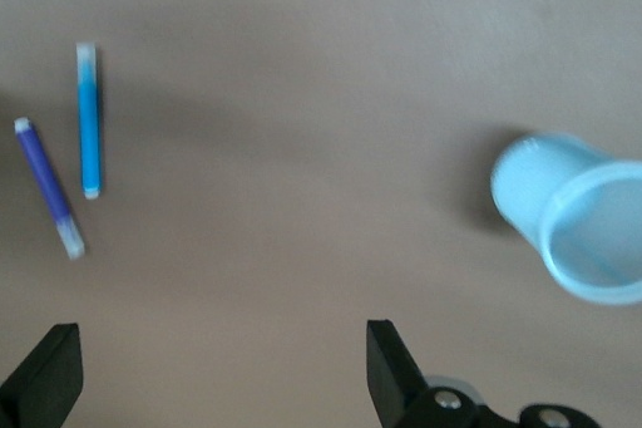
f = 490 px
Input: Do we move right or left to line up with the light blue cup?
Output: That's right.
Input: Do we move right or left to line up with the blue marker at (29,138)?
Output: That's left.
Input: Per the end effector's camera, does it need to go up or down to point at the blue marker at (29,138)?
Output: Up, in the image.
